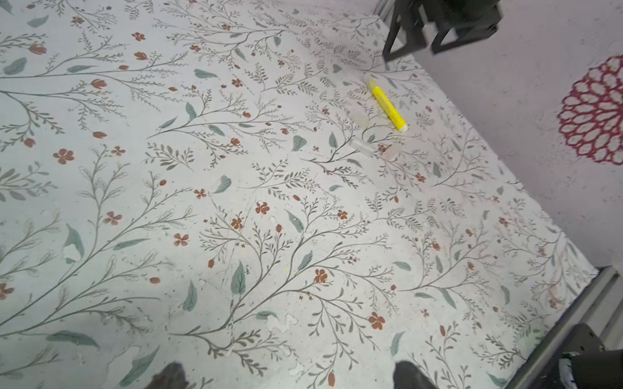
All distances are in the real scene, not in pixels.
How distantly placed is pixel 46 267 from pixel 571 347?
59.0cm

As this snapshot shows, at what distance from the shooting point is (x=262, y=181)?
1.118ft

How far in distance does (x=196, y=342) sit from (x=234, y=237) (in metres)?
0.098

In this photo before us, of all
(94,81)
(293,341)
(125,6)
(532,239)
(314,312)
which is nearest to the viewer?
(293,341)

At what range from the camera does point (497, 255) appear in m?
0.443

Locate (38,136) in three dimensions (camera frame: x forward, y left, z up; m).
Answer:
(0.262, 0.264, 0.052)

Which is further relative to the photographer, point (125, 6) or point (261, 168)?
point (125, 6)

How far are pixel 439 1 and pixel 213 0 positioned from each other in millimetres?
376

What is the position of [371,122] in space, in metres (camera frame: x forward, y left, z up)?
(0.504, -0.099, 0.114)

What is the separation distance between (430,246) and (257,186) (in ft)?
0.804

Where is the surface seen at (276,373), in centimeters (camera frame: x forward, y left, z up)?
(23.4, 3.1, -14.5)

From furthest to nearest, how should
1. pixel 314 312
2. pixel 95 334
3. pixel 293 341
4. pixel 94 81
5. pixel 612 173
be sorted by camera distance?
pixel 612 173, pixel 94 81, pixel 314 312, pixel 293 341, pixel 95 334

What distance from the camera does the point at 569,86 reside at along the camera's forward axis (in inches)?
22.31

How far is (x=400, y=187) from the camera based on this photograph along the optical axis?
44.0cm

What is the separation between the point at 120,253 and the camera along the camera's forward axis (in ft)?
0.773

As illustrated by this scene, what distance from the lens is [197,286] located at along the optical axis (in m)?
0.247

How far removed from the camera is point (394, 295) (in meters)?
0.328

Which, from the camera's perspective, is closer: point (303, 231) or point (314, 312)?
point (314, 312)

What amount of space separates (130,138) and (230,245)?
15.6cm

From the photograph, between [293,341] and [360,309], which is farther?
[360,309]

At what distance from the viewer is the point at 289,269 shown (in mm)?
293

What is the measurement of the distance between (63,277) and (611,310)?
73.4 cm

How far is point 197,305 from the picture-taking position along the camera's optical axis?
0.781ft
